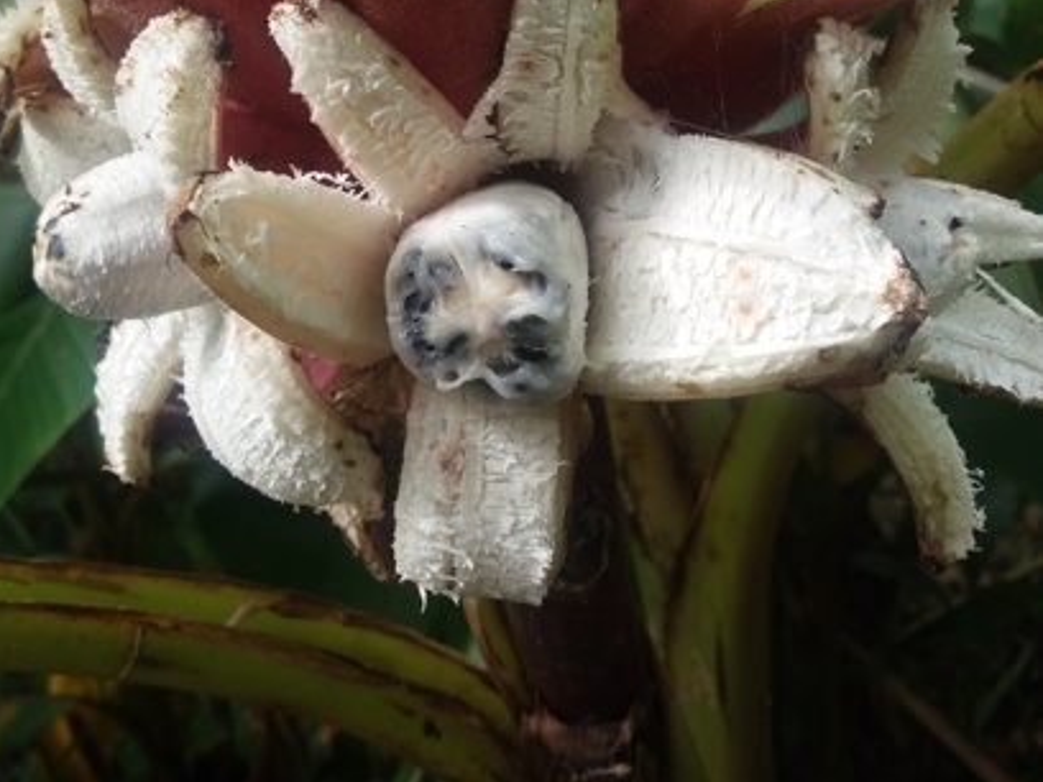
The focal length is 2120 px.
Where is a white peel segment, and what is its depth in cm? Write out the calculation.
Pixel: (732, 269)
Edges: (589, 233), (921, 315)
Size in the image = sqrt((921 - 589)^2 + (315 - 233)^2) = 342 px
Actual size ≈ 4.2 cm
Depth = focal length * actual size / size in the image = 2120 * 4.2 / 342 = 26.0 cm
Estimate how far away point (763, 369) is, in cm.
25.6
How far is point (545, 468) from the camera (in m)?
0.268
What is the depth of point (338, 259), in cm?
27.2
